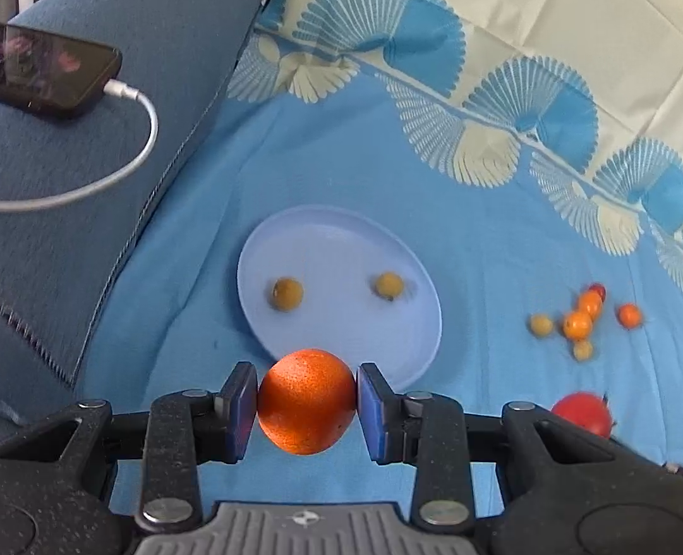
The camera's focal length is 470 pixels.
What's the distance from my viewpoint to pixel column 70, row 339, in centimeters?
25 cm.
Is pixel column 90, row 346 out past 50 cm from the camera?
No.
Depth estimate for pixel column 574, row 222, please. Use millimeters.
675 mm.
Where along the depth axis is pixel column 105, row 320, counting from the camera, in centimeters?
32 cm.
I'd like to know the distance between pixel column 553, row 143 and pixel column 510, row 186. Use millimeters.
159 mm.
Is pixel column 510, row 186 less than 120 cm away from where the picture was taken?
Yes.
